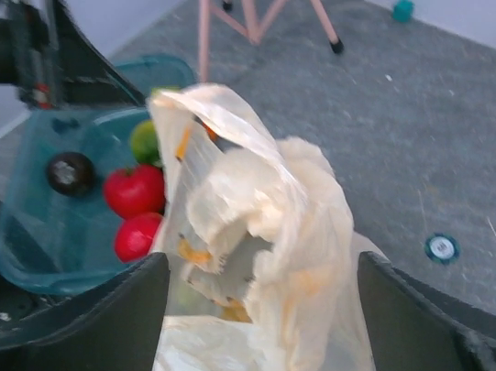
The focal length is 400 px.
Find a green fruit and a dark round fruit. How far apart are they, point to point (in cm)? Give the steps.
Green fruit: pixel (143, 143), depth ≈ 54.9 cm
Dark round fruit: pixel (70, 170), depth ≈ 55.5 cm
Difference across the image ≈ 11.2 cm
Depth difference = 55.5 - 54.9 = 0.6 cm
Total distance = √(difference across the image² + depth difference²) = √(11.2² + 0.6²) = 11.2 cm
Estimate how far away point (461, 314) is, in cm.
8.6
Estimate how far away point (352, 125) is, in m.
0.593
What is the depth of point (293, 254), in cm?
23.7
